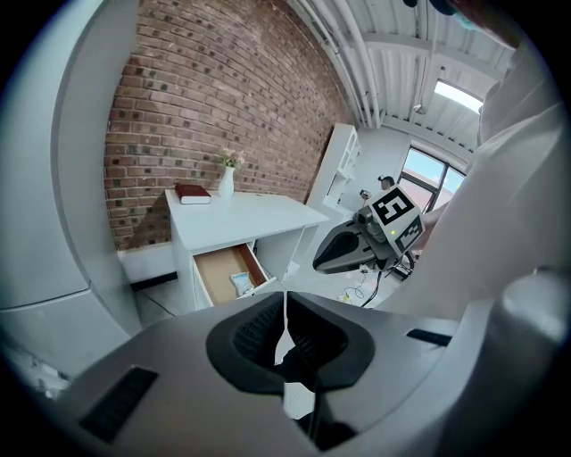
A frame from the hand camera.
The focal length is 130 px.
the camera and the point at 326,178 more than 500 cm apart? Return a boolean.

false

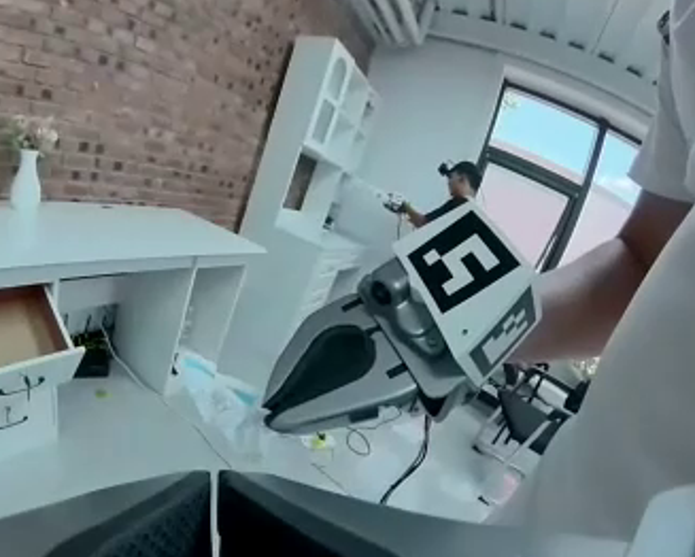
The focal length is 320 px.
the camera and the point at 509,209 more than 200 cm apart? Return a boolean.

true

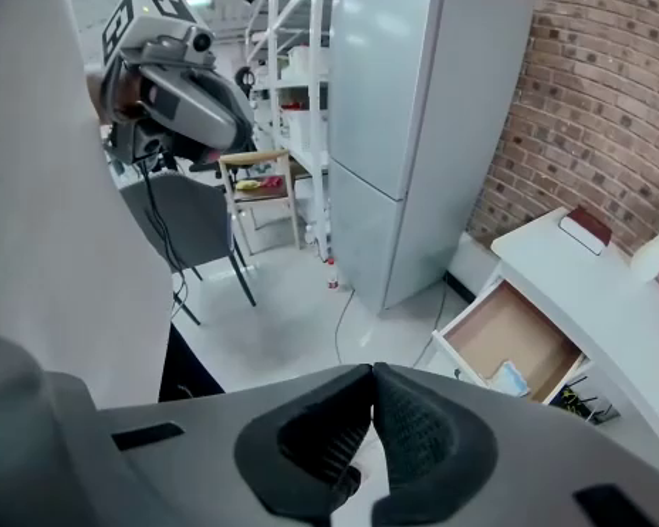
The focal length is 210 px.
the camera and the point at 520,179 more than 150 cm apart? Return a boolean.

false

